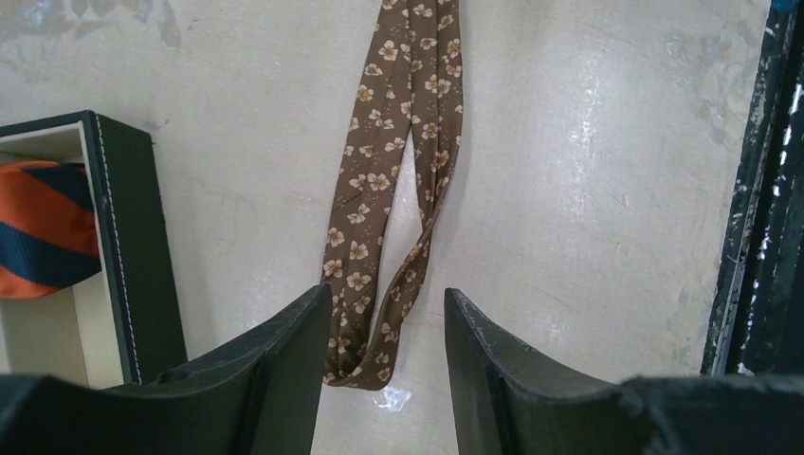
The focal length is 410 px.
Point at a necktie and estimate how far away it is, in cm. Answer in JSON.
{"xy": [48, 241], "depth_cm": 19.1}
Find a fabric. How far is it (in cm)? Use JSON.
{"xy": [409, 101], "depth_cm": 25.4}
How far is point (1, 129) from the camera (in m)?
0.22
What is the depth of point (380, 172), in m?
0.25
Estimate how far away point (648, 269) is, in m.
0.25
